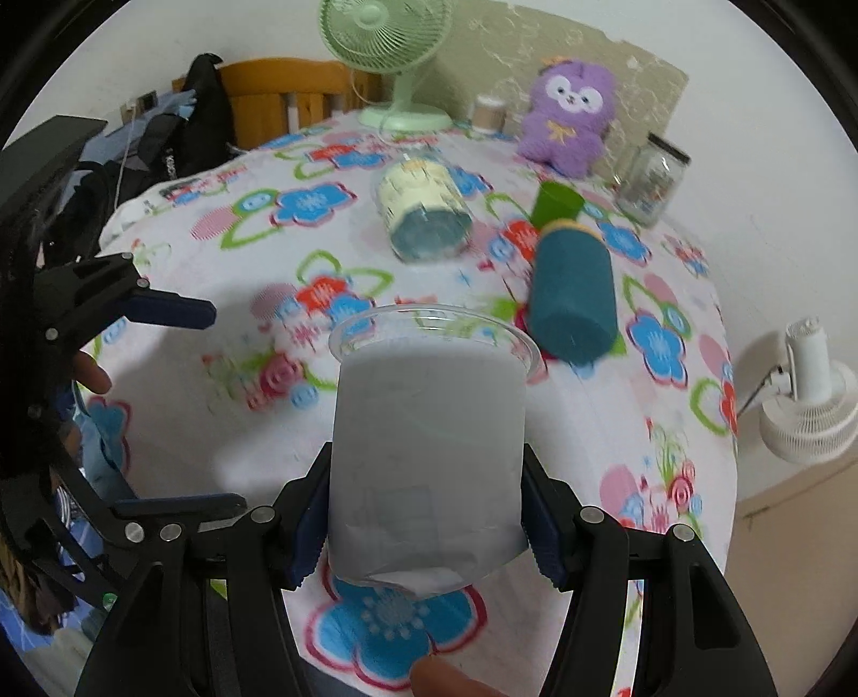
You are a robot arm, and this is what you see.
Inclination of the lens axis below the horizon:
54 degrees
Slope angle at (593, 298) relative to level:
8 degrees
